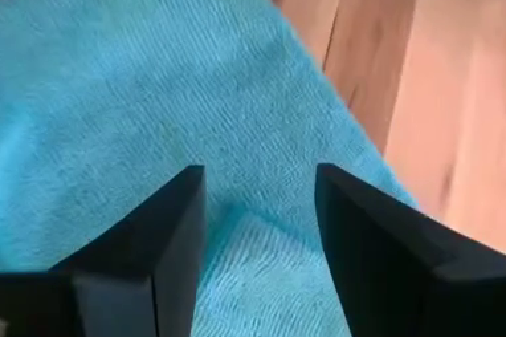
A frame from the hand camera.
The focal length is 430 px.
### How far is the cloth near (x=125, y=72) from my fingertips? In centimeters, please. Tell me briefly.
About 8.1 centimetres from the cloth near (x=125, y=72).

